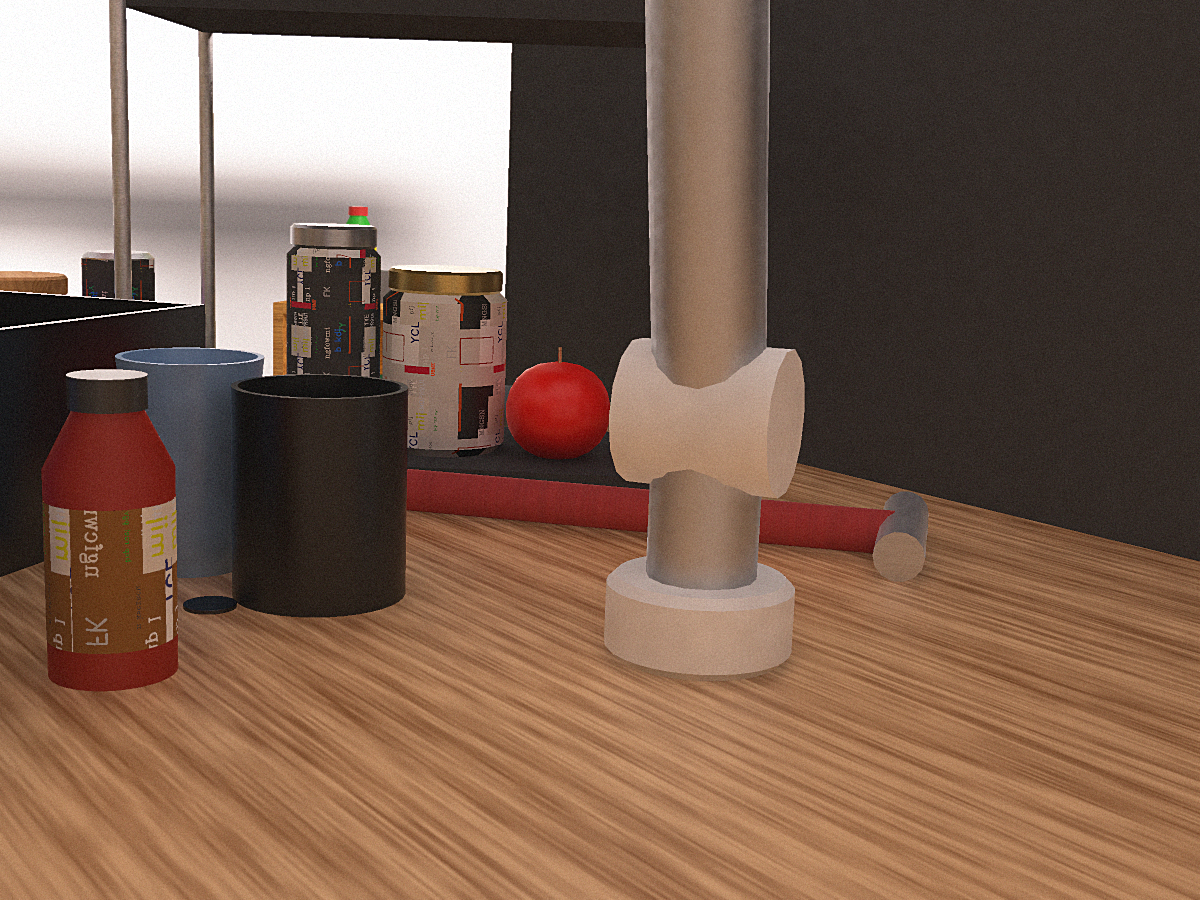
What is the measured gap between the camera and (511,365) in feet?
4.535

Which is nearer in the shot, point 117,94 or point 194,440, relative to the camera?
point 194,440

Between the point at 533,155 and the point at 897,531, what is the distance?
67.8cm

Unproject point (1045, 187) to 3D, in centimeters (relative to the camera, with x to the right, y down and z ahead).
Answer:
(27.3, -16.1, 89.6)

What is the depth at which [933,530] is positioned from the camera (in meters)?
0.885

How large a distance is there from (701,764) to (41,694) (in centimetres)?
25.3

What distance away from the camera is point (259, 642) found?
2.059 feet

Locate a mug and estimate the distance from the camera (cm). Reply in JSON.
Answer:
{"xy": [318, 494], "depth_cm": 65.5}

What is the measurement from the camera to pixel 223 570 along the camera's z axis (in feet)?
2.394

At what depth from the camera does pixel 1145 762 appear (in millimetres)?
531

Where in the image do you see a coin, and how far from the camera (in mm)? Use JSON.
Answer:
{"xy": [210, 605], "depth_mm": 671}

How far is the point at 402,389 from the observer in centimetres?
68.5

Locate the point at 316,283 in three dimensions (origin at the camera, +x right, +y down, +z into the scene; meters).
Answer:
(-0.187, -0.110, 0.962)

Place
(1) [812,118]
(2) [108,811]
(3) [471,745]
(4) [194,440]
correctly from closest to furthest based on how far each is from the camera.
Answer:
(2) [108,811]
(3) [471,745]
(4) [194,440]
(1) [812,118]

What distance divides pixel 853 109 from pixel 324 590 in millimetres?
552

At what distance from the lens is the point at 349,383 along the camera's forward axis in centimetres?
72.4

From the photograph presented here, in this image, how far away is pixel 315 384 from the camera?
2.375 ft

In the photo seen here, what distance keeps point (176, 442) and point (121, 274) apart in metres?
0.255

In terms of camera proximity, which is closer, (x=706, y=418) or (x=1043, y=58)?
(x=706, y=418)
